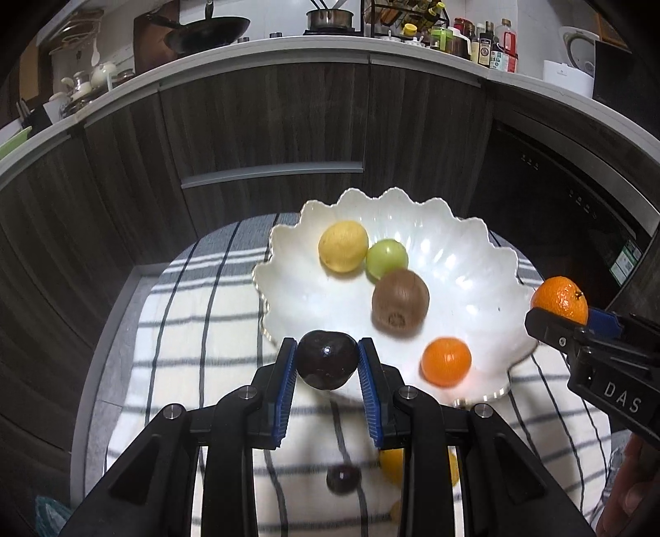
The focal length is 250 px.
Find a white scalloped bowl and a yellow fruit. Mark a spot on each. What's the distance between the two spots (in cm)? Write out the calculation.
White scalloped bowl: pixel (479, 302), depth: about 25.6 cm
Yellow fruit: pixel (345, 241), depth: about 26.7 cm
Offset in the image plane: about 17.3 cm
Depth offset = 26.7 - 25.6 = 1.1 cm
Total distance = sqrt(offset in the image plane^2 + depth offset^2) = sqrt(17.3^2 + 1.1^2) = 17.3 cm
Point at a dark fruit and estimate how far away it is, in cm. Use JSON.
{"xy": [326, 358], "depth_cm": 10.5}
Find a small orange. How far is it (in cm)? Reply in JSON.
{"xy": [445, 358], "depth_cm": 18.5}
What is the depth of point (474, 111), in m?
0.558
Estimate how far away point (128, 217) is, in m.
0.717
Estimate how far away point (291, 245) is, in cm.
27.3
